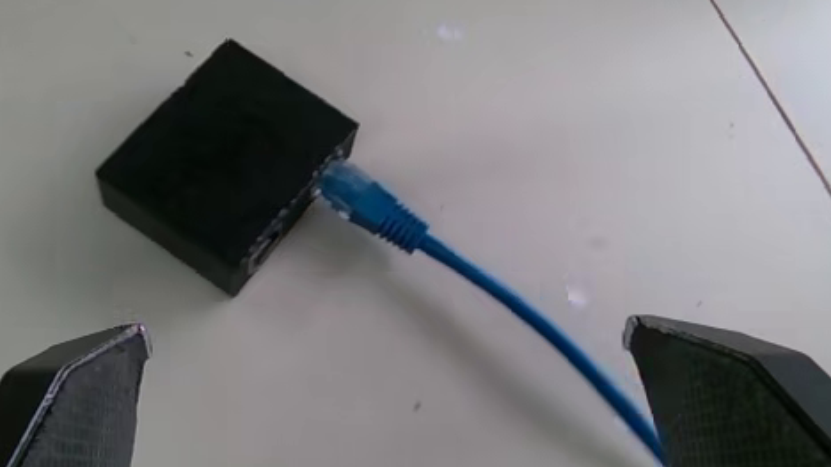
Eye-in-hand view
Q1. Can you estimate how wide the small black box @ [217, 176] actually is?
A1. 1.8 inches

